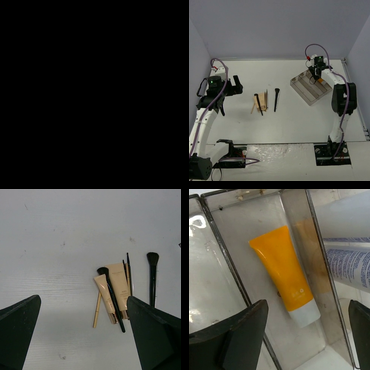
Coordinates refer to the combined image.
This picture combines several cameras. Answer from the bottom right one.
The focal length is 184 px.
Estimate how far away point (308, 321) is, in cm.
22.1
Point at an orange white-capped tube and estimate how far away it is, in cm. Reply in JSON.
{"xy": [284, 277], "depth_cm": 19.8}
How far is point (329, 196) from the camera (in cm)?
22.6
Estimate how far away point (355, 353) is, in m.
0.22
